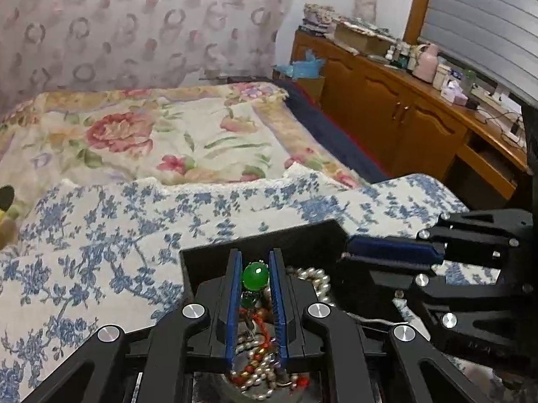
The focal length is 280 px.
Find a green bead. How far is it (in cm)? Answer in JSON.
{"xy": [256, 276], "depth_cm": 12.1}
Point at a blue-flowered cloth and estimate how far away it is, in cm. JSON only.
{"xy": [84, 269], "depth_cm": 20.5}
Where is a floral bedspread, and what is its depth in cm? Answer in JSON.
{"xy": [166, 139], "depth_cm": 88.3}
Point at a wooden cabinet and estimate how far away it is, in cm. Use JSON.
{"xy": [404, 117], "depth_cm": 129.8}
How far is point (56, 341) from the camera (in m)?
0.15
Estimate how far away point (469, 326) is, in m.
0.08
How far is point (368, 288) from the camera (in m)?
0.13
